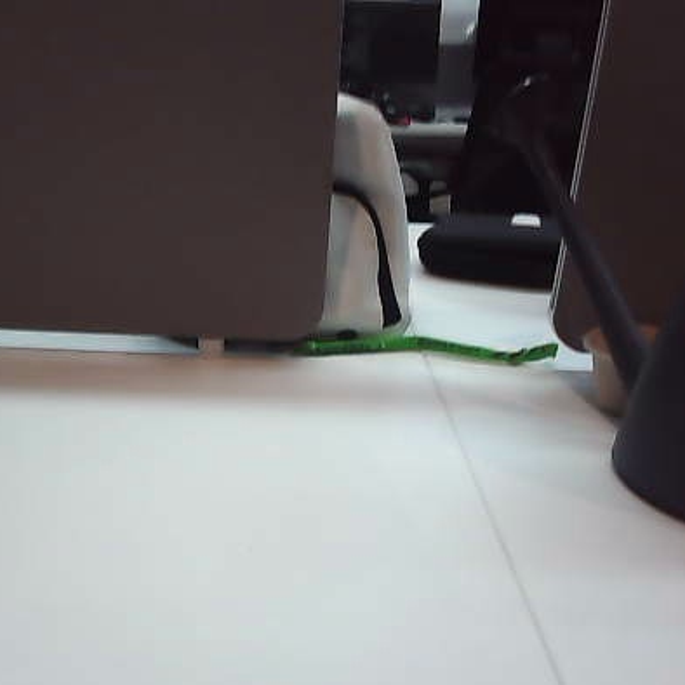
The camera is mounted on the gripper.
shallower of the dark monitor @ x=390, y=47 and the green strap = green strap
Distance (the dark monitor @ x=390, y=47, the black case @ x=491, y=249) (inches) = 122
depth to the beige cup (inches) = 26
